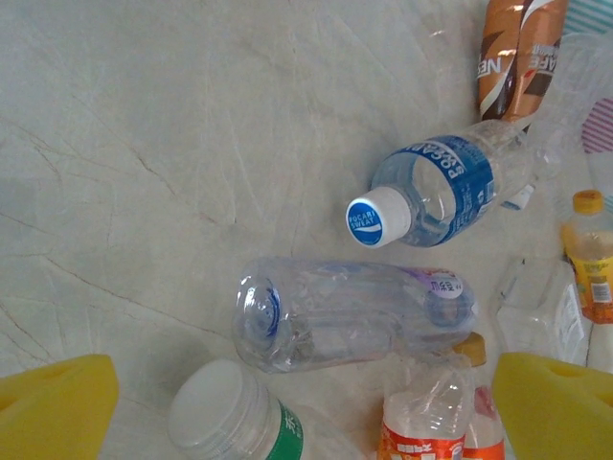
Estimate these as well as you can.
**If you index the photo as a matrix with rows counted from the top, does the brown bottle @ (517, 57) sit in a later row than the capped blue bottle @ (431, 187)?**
no

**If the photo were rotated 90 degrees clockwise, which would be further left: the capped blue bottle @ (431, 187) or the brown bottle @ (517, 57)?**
the capped blue bottle

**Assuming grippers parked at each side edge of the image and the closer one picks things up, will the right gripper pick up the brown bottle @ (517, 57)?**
yes

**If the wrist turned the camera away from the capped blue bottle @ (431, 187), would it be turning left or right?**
left

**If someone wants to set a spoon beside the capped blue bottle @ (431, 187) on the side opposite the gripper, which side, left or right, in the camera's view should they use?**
right

